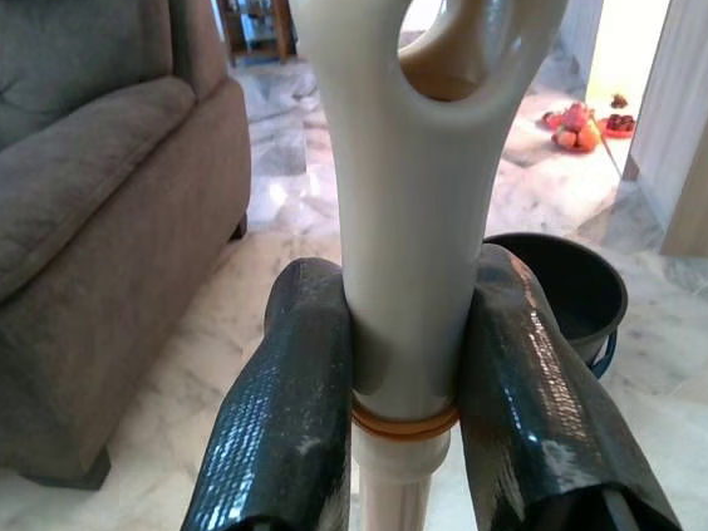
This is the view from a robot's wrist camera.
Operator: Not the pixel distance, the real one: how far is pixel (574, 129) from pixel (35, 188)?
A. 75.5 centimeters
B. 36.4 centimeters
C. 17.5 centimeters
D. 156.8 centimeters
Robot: D. 156.8 centimeters
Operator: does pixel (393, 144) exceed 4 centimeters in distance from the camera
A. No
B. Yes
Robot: B. Yes
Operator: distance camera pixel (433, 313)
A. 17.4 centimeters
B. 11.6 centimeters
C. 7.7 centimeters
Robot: C. 7.7 centimeters
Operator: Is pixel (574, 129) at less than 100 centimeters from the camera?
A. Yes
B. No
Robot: B. No
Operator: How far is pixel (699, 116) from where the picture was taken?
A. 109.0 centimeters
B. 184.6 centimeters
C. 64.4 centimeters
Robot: A. 109.0 centimeters
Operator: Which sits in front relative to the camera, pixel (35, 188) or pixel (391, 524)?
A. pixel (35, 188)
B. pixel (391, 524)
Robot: B. pixel (391, 524)
